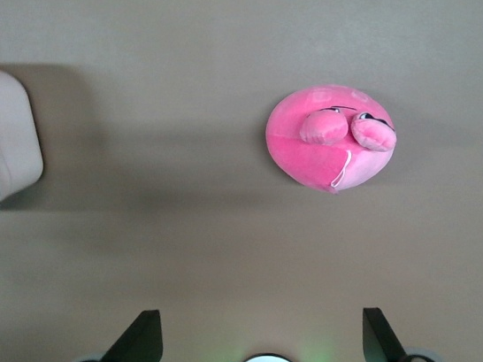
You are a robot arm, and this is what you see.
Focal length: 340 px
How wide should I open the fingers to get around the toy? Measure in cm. 16.4 cm or so.
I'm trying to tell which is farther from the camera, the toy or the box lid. The box lid, it's more distant.
